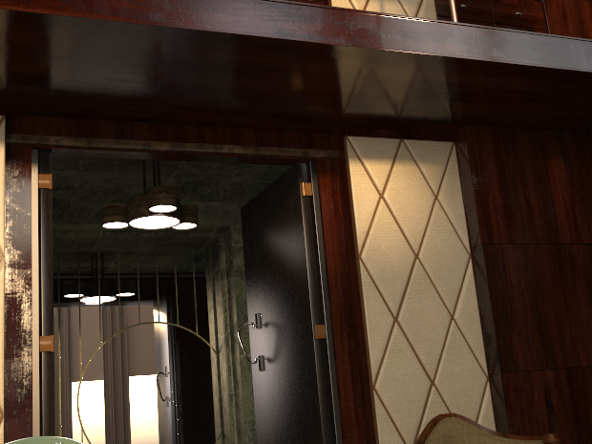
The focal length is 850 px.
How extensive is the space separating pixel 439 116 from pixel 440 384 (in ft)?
4.13

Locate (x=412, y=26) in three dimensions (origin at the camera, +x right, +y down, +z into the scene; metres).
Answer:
(0.47, -0.79, 3.37)

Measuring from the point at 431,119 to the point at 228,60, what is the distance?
3.94 feet

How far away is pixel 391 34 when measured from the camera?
332cm

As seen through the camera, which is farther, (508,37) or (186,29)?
(508,37)

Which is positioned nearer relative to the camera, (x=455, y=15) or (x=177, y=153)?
(x=455, y=15)

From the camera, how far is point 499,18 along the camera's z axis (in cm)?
462

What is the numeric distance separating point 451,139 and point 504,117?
0.30 m

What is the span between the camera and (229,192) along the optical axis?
5.23m

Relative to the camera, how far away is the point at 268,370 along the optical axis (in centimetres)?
429

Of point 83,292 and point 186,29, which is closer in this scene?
point 186,29

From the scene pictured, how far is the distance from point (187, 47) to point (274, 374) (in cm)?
180

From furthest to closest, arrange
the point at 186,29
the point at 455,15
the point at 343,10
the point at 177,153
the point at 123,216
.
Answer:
the point at 123,216
the point at 177,153
the point at 455,15
the point at 343,10
the point at 186,29

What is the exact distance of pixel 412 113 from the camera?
3.95 meters

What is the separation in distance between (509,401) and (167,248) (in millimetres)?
2583

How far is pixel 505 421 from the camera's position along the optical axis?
378 cm

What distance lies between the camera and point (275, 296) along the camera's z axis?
4.24 meters

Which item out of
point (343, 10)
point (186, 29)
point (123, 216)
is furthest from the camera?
point (123, 216)

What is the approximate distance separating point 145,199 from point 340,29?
62.6 inches

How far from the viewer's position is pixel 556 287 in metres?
4.06

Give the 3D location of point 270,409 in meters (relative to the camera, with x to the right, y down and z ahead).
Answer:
(-0.12, 0.93, 4.25)

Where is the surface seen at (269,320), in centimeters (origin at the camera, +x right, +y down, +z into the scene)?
(-13, 50, 430)

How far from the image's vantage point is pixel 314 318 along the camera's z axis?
387cm
